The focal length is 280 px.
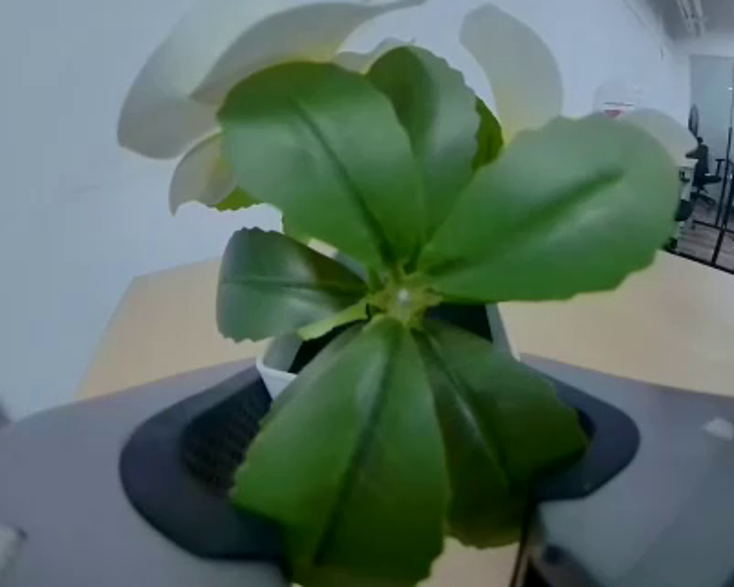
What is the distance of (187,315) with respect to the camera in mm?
419

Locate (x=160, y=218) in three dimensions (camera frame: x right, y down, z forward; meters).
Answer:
(-0.490, -0.153, 0.558)

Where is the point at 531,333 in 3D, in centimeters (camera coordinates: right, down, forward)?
(20.3, 5.7, 32.0)

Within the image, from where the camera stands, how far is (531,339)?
31.2 centimetres

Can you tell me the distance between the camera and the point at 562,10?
720mm

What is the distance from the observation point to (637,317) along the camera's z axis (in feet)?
0.971

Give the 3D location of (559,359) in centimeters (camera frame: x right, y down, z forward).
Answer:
(21.2, 8.3, 27.8)

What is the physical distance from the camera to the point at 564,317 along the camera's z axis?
1.084ft

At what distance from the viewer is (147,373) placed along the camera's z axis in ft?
1.027

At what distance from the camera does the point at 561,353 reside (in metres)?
0.284

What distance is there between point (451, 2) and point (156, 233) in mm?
1102

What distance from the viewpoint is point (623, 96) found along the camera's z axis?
38.40 inches

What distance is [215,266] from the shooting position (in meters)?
0.569
